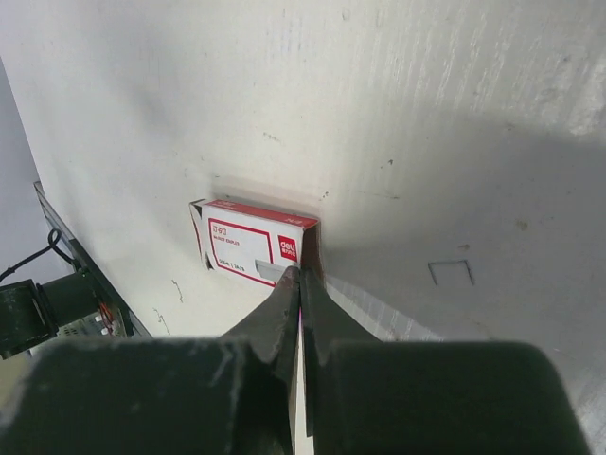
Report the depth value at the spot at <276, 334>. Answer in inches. 3.2 in.
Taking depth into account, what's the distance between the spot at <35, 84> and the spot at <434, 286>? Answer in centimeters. 49.4 cm.
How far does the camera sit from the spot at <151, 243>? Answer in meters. 0.298 m.
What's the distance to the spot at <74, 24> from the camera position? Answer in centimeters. 26.5 cm.
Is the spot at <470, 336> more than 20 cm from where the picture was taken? No.
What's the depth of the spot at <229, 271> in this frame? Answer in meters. 0.183 m.
